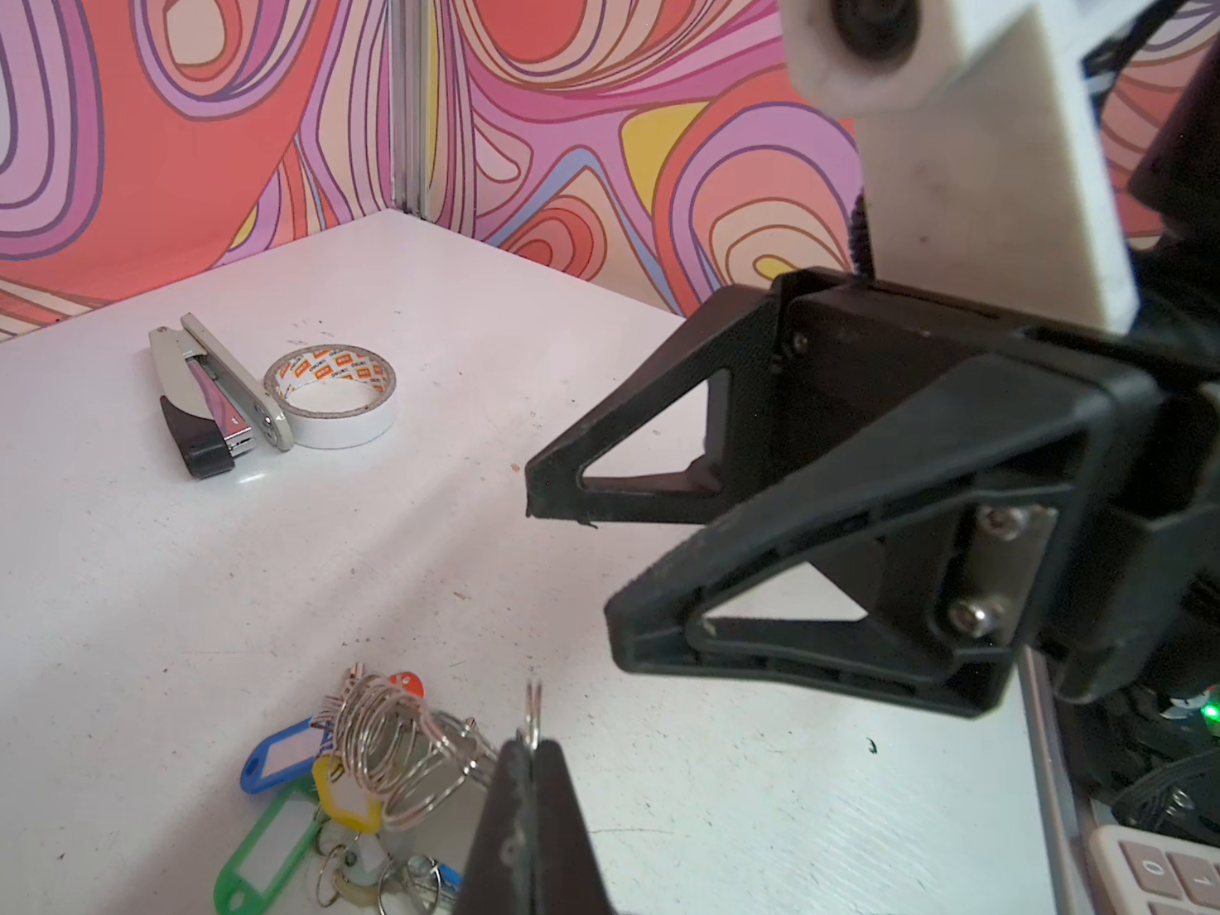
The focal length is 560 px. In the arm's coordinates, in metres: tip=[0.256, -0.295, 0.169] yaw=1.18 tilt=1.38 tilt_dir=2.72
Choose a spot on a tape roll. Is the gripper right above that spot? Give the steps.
Tape roll: pixel (332, 384)
Going straight down, the gripper lands: below the image
Offset right in the image ≈ -0.130 m
Offset up in the image ≈ 0.339 m
Image right, in the arm's axes = (cos(yaw), sin(yaw)) = (cos(1.18), sin(1.18)) = (0.381, 0.925)
Image up, in the arm's axes = (-sin(yaw), cos(yaw)) = (-0.925, 0.381)
Move = offset right × image right + offset up × image up = -0.130 × (0.381, 0.925) + 0.339 × (-0.925, 0.381) = (-0.363, 0.009) m
Goal = tip + move = (0.256, -0.295) + (-0.363, 0.009) = (-0.107, -0.286) m
Length of the move = √((-0.363)² + 0.009²) = 0.363 m
Lined up (within 0.02 m)? 0.363 ≥ 0.02, so no
